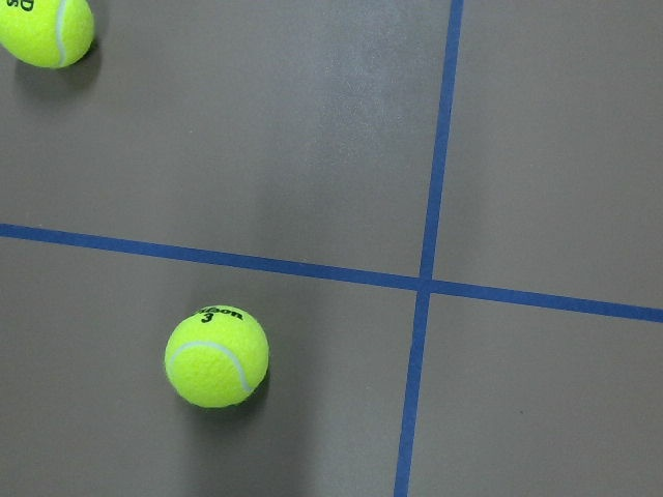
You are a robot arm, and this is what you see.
Prompt: What's the straight distance from the point at x=197, y=415 over to the point at x=459, y=377, in centimeters?
Response: 20.0 cm

Prompt: For the log: distance between the point at x=105, y=468 and the point at x=7, y=107, in centimeters?
Response: 29.7 cm

Prompt: Tell me how far into the scene the point at x=197, y=415 sits, measured from the camera. Use centimeters.
Response: 36.1 cm

